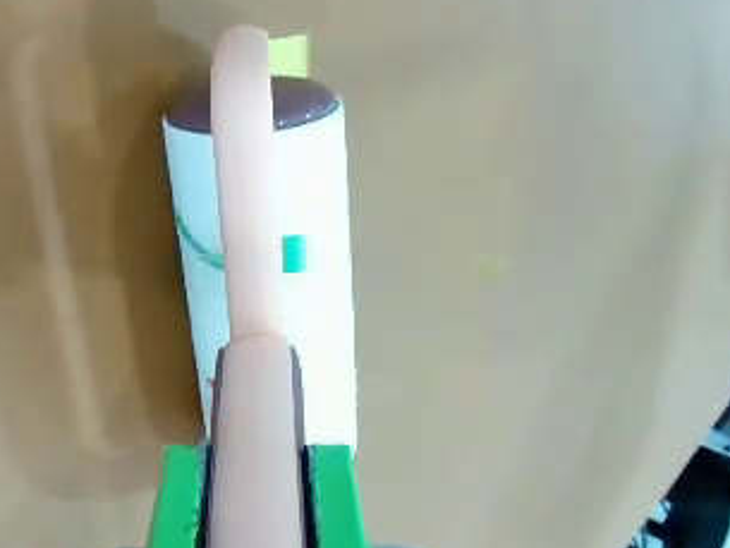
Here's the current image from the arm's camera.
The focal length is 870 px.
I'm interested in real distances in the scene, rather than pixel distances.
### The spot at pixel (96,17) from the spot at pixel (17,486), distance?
Straight line: 11.2 centimetres.

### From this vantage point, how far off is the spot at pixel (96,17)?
The spot at pixel (96,17) sits about 17.9 centimetres away.

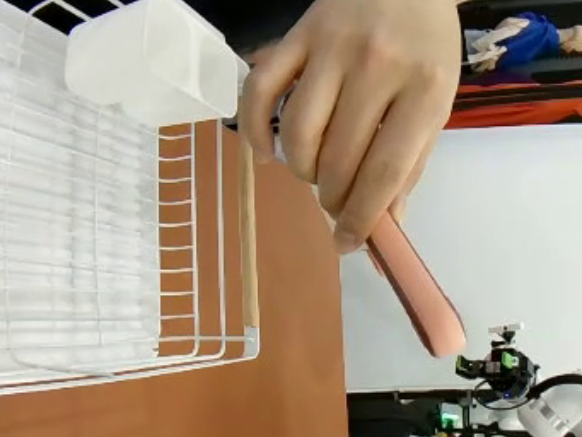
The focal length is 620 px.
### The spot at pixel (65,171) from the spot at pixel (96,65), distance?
Straight line: 12.3 centimetres.

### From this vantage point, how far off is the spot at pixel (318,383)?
The spot at pixel (318,383) sits about 110.4 centimetres away.

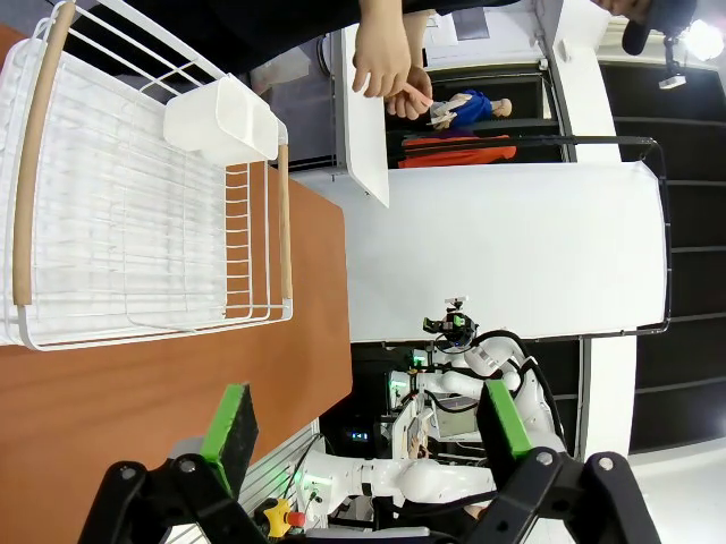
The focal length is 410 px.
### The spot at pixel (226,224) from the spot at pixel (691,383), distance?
Straight line: 441.0 centimetres.

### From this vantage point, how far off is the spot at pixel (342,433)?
The spot at pixel (342,433) sits about 217.3 centimetres away.

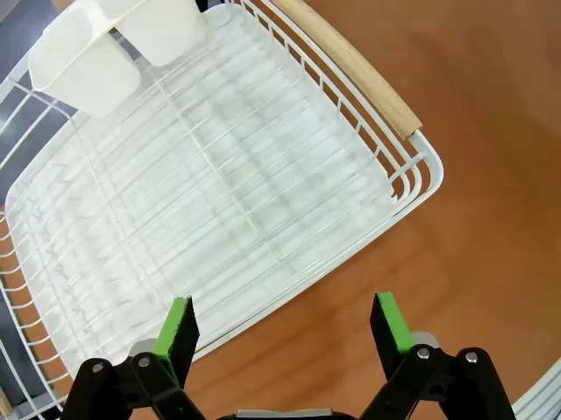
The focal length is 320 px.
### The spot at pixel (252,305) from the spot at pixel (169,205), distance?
Straight line: 13.1 centimetres.

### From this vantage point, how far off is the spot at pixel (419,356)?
The spot at pixel (419,356) sits about 9.0 centimetres away.

